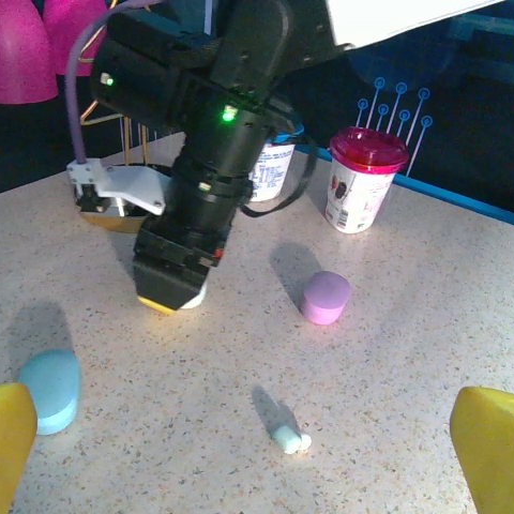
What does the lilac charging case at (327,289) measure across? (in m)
roughly 0.039m
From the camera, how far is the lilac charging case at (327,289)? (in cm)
About 39.4cm.
